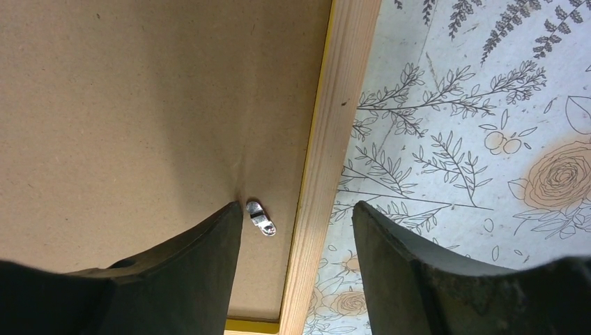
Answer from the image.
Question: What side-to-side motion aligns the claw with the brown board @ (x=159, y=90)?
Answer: The TCP must translate sideways to align with the brown board @ (x=159, y=90), by 5.7cm left.

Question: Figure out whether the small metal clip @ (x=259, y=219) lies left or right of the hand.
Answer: Compared with the jaws, the small metal clip @ (x=259, y=219) is off to the left.

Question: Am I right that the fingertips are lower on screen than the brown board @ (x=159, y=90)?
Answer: Yes.

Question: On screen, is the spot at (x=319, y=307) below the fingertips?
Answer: Yes.

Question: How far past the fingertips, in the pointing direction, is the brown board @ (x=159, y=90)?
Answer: Along where the gripper points, the separation between its tips and the brown board @ (x=159, y=90) is 2.3cm.

